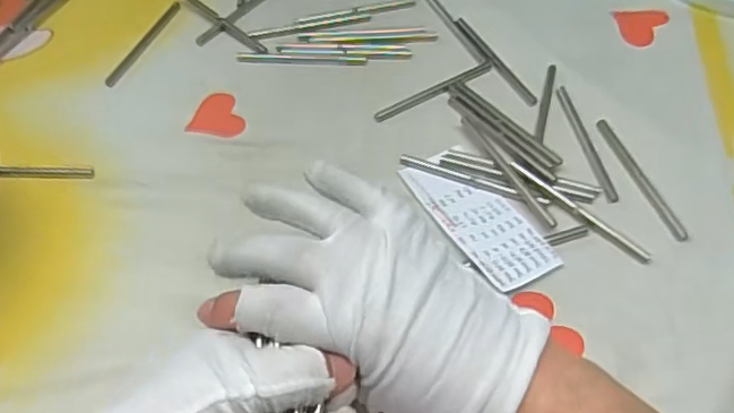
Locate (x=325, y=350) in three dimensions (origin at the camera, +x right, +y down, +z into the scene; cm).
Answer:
(-1.8, 5.9, 26.4)

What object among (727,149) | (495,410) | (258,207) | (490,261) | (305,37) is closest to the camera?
(495,410)

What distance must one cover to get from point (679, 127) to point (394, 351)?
0.271 m

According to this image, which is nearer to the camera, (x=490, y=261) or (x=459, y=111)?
(x=490, y=261)

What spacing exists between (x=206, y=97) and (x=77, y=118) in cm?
9.0

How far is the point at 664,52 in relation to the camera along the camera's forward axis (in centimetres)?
46.4

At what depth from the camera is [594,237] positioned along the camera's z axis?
1.254 ft

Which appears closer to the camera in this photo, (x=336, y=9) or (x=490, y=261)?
(x=490, y=261)

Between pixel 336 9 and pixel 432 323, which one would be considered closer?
pixel 432 323

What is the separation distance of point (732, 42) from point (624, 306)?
22.7cm

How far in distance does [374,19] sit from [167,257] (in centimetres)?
23.9

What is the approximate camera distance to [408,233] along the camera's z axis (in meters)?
0.289

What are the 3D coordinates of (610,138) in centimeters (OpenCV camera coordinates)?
(15.3, -4.3, 42.2)

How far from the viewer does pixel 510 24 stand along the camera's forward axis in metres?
0.481

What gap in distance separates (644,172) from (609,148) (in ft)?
0.083

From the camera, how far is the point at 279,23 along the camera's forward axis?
479 mm

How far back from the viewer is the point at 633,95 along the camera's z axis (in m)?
0.441

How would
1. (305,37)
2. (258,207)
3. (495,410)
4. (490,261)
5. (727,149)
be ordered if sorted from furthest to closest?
(305,37) → (727,149) → (490,261) → (258,207) → (495,410)

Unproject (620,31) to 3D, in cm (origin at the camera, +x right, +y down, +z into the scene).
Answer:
(18.0, -12.5, 47.9)

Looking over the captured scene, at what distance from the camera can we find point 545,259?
36.8 centimetres

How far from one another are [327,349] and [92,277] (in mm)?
172

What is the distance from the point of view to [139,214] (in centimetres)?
38.4

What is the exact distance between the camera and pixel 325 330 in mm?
260
